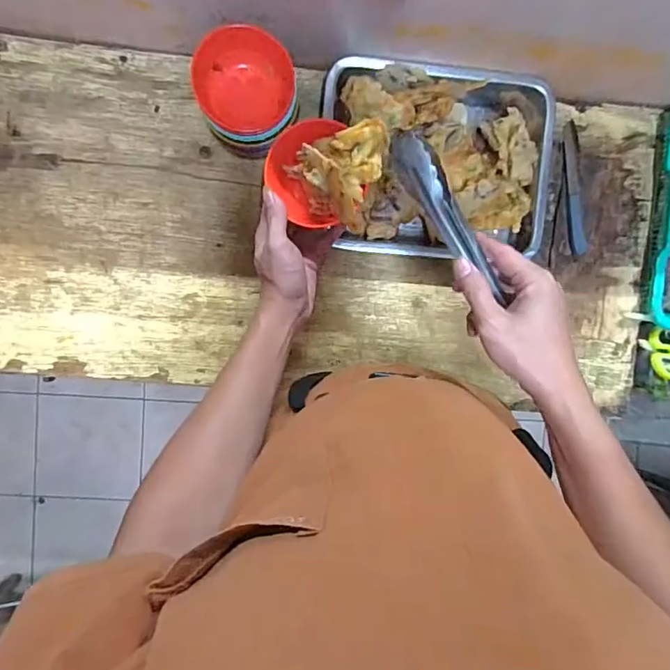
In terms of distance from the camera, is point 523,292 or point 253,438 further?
point 253,438

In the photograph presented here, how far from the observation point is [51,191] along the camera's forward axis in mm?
653

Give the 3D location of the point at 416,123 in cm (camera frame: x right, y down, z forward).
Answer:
(10.5, -27.3, 63.3)

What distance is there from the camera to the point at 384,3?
513 millimetres

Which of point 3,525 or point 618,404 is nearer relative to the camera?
point 618,404

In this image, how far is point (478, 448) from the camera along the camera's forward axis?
343 millimetres

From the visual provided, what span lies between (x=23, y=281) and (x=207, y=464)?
432mm

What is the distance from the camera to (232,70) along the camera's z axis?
0.559 metres

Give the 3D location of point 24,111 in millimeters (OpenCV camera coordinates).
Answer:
(-410, -296, 646)

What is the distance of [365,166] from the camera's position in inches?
19.02

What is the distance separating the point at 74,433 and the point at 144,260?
0.980 meters

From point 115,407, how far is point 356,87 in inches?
45.98

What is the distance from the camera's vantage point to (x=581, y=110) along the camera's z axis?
0.683 metres

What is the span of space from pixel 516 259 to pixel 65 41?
0.648m

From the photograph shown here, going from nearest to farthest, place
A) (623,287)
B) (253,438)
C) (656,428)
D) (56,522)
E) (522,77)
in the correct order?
(253,438) < (522,77) < (623,287) < (656,428) < (56,522)

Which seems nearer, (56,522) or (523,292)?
(523,292)

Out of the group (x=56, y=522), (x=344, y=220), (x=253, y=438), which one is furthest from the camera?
(x=56, y=522)

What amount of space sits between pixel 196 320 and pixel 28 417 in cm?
104.5

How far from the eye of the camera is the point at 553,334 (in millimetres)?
393

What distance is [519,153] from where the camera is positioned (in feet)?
1.972

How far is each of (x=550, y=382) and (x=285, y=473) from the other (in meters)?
0.218

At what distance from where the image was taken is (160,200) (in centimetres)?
66.5

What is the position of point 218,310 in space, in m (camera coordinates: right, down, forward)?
(-0.160, -0.033, 0.672)
